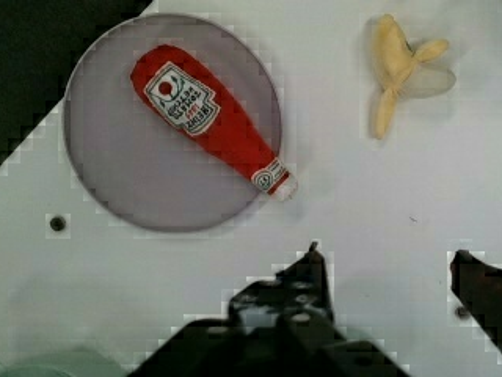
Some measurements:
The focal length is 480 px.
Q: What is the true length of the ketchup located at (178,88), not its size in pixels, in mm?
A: 212 millimetres
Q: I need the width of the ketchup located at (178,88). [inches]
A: 2.4 inches
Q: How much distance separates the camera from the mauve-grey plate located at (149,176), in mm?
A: 541 millimetres
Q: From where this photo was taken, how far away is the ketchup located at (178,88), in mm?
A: 507 millimetres
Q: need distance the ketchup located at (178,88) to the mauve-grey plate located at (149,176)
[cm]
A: 10.5 centimetres
